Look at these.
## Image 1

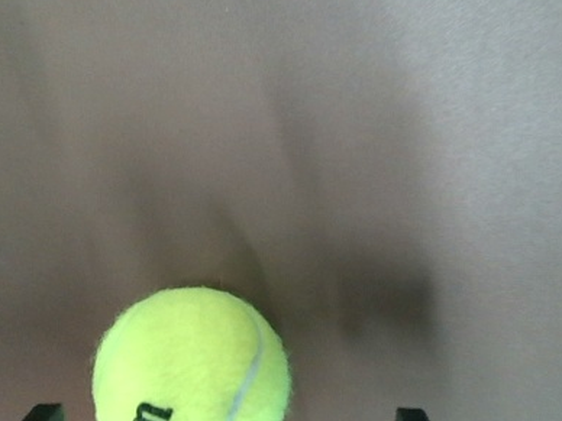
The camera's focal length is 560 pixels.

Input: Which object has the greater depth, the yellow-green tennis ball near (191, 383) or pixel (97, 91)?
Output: pixel (97, 91)
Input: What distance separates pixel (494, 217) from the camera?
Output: 19.8 centimeters
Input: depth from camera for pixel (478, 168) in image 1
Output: 19.5 centimeters
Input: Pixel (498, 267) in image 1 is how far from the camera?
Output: 20.1 centimeters
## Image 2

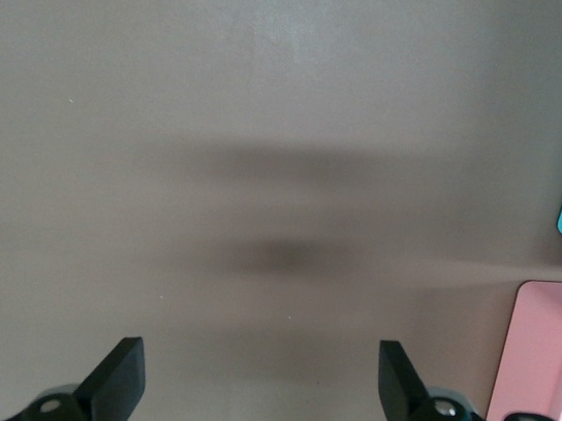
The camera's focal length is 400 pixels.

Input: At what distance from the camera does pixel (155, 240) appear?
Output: 37.5 centimeters
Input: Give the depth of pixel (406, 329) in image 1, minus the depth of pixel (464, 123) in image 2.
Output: -12.3 centimeters
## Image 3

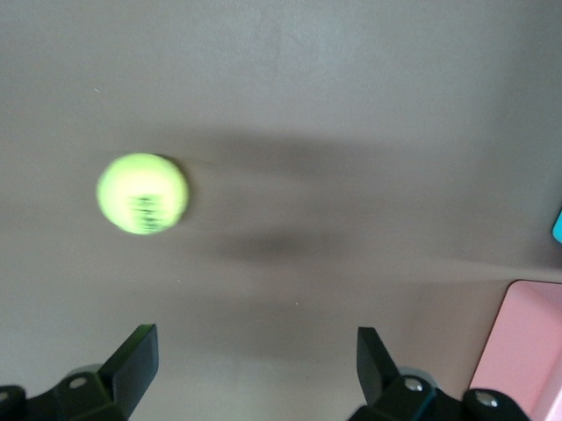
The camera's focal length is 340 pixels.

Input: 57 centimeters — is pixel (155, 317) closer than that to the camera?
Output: yes
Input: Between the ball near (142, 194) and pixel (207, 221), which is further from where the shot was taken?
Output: pixel (207, 221)
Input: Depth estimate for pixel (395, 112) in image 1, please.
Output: 19.6 centimeters
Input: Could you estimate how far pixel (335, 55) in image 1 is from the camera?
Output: 19.5 centimeters
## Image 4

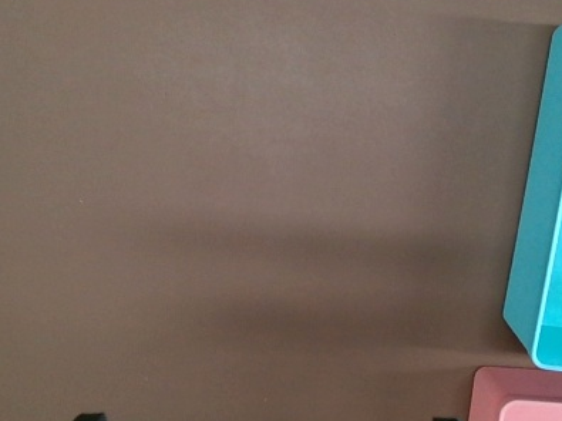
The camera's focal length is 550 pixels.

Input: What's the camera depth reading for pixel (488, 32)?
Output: 52.8 centimeters
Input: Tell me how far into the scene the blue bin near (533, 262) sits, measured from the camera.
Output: 49.4 centimeters
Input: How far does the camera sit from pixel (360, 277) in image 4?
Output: 56.2 centimeters
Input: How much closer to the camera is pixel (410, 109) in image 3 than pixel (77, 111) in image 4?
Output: 25.8 centimeters
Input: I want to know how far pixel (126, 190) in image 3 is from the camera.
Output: 27.9 centimeters
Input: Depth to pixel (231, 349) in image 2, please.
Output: 40.7 centimeters
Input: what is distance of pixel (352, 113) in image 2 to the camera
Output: 33.6 centimeters
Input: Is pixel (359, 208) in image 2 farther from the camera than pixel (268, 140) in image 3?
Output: yes
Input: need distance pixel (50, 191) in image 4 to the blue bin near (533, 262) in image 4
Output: 47.2 centimeters
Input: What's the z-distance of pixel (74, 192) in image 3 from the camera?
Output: 32.0 centimeters
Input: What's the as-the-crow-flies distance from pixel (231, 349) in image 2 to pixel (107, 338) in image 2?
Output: 12.6 centimeters
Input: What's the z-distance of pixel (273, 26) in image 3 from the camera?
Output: 27.3 centimeters
